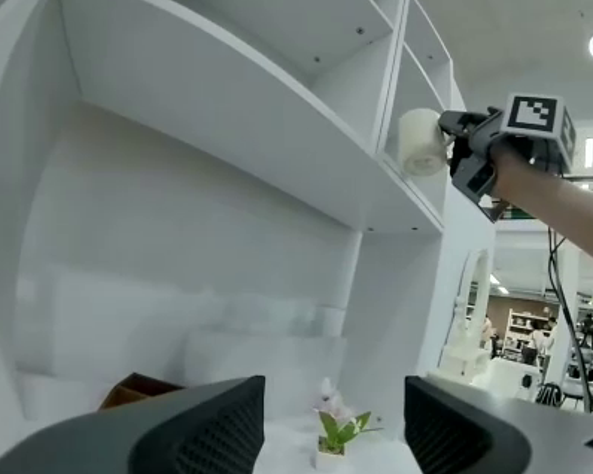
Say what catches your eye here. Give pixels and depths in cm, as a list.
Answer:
- cup (422,142): 31.5 cm
- shelf (227,102): 25.3 cm

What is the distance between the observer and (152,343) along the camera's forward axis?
1.146 ft

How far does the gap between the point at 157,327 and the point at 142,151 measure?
300 millimetres

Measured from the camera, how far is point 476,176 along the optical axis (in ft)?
0.72

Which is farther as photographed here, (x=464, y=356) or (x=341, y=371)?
(x=464, y=356)

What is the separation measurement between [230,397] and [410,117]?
17.26 inches

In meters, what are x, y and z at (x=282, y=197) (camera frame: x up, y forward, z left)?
(0.088, 0.508, 0.032)

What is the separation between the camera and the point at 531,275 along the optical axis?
300.8 centimetres

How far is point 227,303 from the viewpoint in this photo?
1.424ft

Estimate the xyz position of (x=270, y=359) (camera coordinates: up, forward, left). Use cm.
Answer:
(-25.8, 43.6, 6.2)

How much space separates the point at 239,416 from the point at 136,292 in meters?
0.38

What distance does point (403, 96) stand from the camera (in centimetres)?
48.4

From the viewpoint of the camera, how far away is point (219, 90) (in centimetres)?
23.4

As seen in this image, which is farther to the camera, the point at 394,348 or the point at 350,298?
the point at 350,298

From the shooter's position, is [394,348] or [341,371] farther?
[341,371]

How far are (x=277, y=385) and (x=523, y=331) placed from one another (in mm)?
5984

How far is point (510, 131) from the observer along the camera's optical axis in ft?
0.56

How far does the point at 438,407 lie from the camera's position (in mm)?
52
